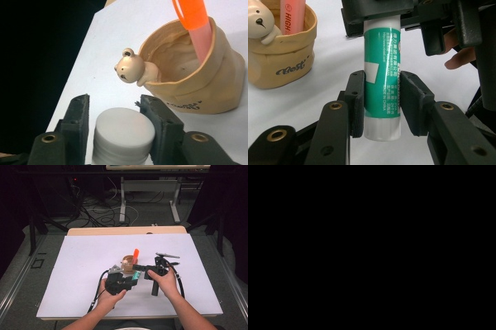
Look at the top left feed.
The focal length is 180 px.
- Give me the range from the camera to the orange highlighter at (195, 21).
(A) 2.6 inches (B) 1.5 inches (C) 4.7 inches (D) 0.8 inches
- (C)
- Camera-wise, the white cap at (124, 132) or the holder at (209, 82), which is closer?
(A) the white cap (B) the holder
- (A)
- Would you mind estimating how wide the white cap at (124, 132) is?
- 1.0 inches
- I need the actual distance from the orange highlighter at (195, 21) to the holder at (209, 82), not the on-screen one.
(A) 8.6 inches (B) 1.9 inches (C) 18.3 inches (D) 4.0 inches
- (B)
